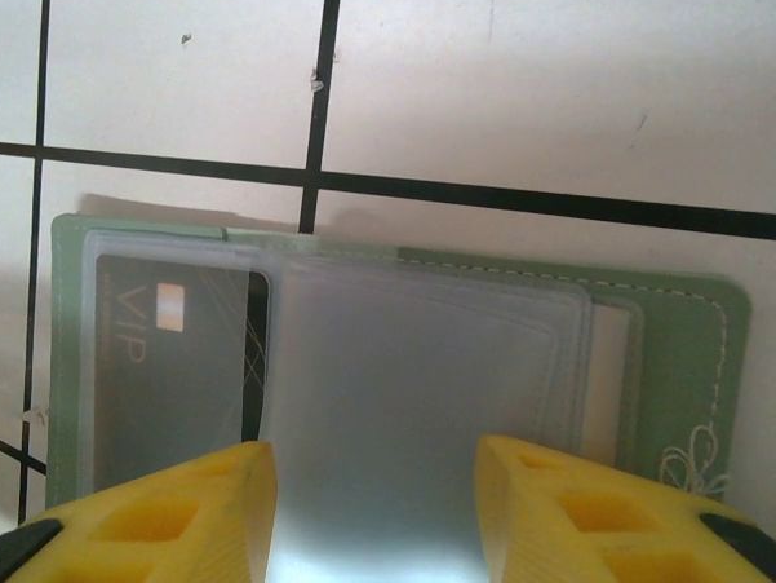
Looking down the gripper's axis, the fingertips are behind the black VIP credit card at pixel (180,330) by four centimetres.
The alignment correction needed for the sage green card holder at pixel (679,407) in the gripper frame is five centimetres to the right and two centimetres up.
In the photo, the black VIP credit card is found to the left of the gripper.
